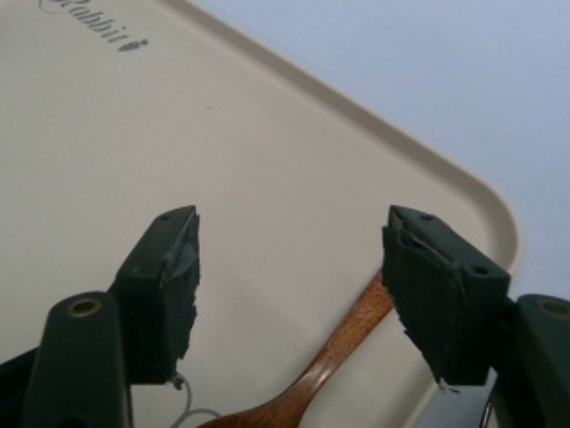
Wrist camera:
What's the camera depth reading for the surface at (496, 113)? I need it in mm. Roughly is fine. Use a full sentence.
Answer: The surface at (496, 113) appears at a camera distance of 237 mm.
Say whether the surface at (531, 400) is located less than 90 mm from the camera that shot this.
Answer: yep
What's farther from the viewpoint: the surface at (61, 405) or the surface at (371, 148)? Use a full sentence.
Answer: In terms of distance to the camera, between the surface at (61, 405) and the surface at (371, 148) the larger belongs to the surface at (371, 148).
